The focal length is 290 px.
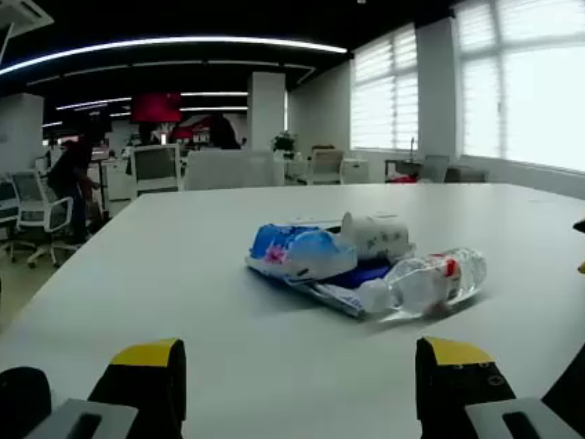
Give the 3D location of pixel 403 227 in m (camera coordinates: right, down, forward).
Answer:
(0.160, 0.012, 0.402)

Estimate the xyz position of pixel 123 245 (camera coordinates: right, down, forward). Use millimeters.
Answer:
(-333, 53, 506)

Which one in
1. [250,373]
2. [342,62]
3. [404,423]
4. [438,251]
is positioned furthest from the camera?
[342,62]

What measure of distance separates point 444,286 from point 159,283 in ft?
1.167

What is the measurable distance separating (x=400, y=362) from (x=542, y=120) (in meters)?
2.707

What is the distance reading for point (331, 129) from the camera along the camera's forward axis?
5368mm

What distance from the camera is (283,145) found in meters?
4.153

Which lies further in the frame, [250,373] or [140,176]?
[140,176]

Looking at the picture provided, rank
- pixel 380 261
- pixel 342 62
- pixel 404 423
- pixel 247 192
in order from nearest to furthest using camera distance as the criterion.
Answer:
pixel 404 423 → pixel 380 261 → pixel 247 192 → pixel 342 62

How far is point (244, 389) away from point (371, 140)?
14.978 ft

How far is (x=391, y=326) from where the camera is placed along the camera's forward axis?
0.273 metres

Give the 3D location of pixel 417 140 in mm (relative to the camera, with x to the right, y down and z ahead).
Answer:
(1578, -999, 3373)

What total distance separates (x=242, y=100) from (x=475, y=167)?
472.3 centimetres

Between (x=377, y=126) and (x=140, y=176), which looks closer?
(x=140, y=176)

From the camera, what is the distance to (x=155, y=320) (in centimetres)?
27.7

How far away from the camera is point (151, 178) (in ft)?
8.401

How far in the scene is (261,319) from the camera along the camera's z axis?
0.294m

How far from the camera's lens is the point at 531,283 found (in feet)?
1.024

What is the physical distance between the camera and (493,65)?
2.092 m

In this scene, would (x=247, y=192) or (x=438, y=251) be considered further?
(x=247, y=192)

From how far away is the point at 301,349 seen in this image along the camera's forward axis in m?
0.245

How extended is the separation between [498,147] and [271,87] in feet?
15.124

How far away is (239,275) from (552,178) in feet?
8.516
